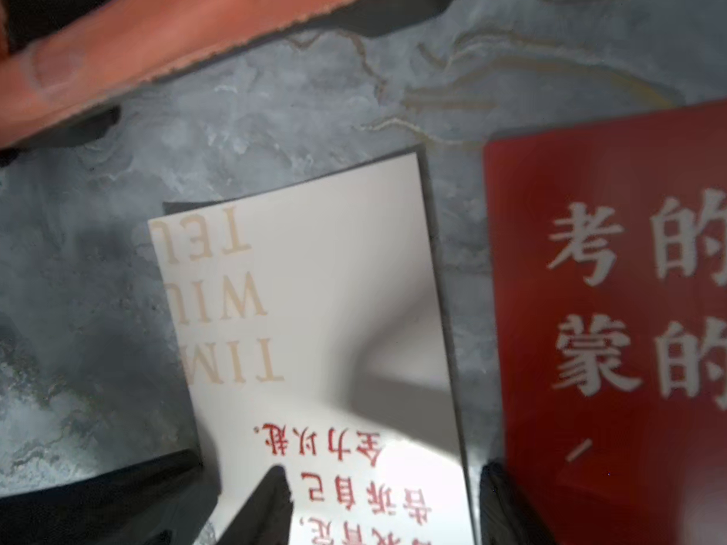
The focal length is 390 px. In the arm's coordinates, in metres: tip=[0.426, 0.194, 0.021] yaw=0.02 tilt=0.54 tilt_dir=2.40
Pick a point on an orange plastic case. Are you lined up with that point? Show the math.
Orange plastic case: at (115, 25)
Going straight down, the gripper lands at: (408, 461)
Error right in the picture ≈ -0.045 m
Error up in the picture ≈ 0.094 m
Picture right, in the arm's axes = (cos(yaw), sin(yaw)) = (cos(0.02), sin(0.02)) = (1.000, 0.020)
Picture up, in the arm's axes = (-sin(yaw), cos(yaw)) = (-0.020, 1.000)
Move = error right * picture right + error up * picture up = -0.045 * (1.000, 0.020) + 0.094 * (-0.020, 1.000) = (-0.047, 0.093) m
New position = tip + move = (0.426, 0.194) + (-0.047, 0.093) = (0.379, 0.287) m
Distance to move = sqrt((-0.047)^2 + 0.093^2) = 0.104 m
Lined up (within 0.02 m)? 0.104 >= 0.02, so no
